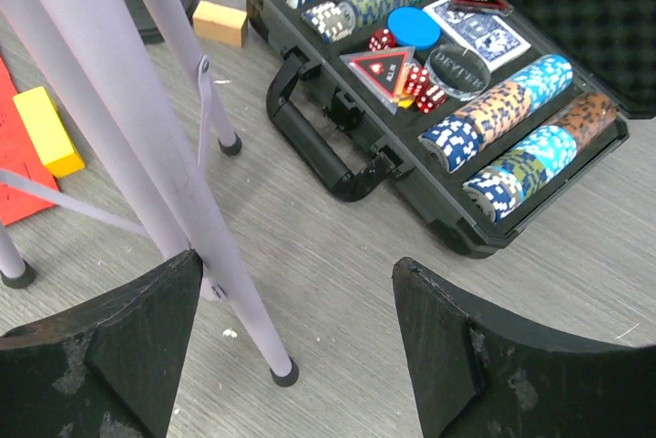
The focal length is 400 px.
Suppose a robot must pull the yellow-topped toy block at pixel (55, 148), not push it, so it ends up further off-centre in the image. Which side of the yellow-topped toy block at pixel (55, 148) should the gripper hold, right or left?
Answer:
left
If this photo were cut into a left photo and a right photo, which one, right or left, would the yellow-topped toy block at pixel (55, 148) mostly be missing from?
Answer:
right
